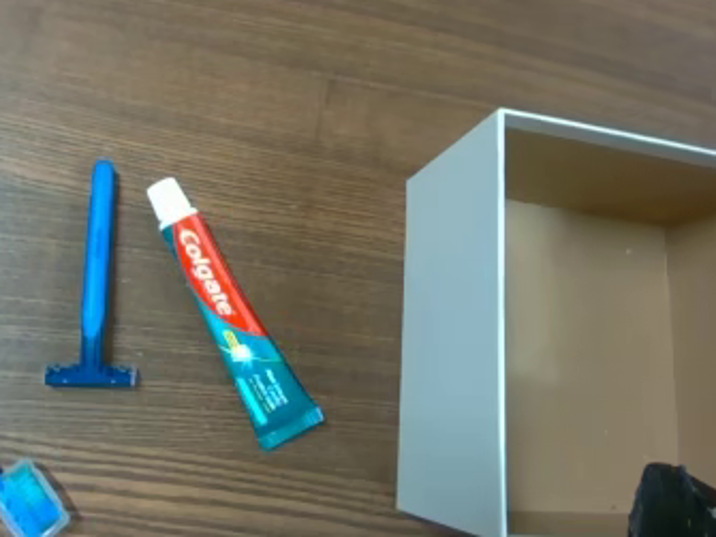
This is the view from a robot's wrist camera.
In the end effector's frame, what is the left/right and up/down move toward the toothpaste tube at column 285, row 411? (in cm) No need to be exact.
Left by 1 cm, then down by 15 cm
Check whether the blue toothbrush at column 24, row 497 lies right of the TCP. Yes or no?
No
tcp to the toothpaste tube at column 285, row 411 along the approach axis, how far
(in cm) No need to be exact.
21 cm
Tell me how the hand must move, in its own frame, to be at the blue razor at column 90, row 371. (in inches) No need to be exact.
Left by 4 in, then down by 5 in, then forward by 8 in
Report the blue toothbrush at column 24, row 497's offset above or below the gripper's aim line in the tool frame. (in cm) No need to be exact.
Down by 16 cm
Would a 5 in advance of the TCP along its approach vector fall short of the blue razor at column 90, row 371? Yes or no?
Yes
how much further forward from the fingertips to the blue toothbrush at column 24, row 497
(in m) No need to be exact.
0.16 m
